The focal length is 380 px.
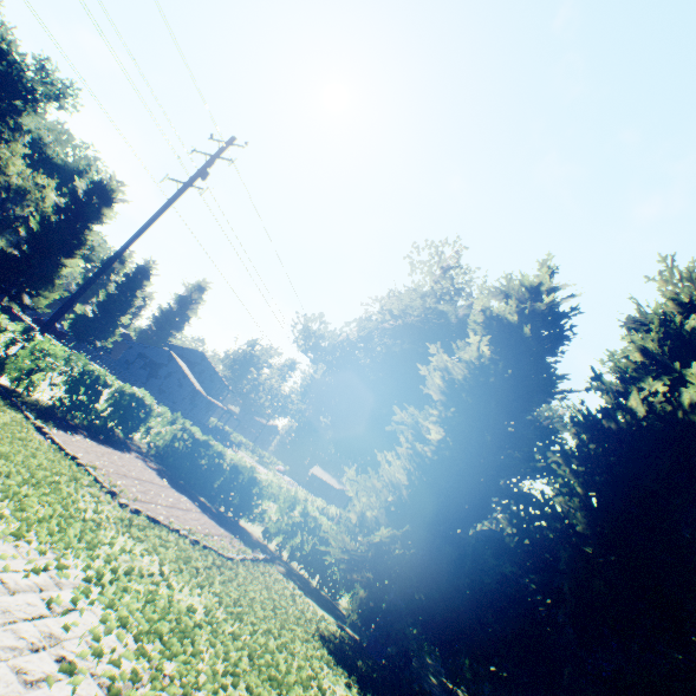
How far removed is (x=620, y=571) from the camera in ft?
25.0

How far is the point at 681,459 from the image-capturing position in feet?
30.6

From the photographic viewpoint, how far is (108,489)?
8.24 metres

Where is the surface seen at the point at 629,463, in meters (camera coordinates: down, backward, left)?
(2.74, -9.26, -6.70)

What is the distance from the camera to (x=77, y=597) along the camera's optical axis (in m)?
4.39

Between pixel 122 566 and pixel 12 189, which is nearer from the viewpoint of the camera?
pixel 122 566

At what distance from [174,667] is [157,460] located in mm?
12074

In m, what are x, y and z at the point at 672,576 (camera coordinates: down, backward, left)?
(4.55, -7.87, -6.50)

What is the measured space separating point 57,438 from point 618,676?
13.5m

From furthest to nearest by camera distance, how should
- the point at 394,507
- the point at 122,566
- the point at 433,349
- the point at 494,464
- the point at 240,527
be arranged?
the point at 240,527, the point at 433,349, the point at 394,507, the point at 494,464, the point at 122,566

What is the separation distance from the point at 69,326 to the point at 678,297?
5788cm

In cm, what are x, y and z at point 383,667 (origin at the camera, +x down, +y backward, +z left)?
(720, -878, -79)

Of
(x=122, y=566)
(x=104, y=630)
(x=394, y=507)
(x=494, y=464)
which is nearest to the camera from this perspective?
(x=104, y=630)

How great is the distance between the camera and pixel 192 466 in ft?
46.0

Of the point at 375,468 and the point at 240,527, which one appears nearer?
the point at 240,527

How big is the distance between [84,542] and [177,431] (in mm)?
10620

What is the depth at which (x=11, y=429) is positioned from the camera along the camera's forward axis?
8052 mm

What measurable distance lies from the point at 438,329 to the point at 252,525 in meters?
19.2

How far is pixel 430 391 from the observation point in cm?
1132

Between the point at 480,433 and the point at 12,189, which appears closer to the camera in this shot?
the point at 480,433

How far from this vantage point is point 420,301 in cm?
2428

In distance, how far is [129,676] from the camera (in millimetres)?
3777

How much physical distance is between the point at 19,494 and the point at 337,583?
911 centimetres
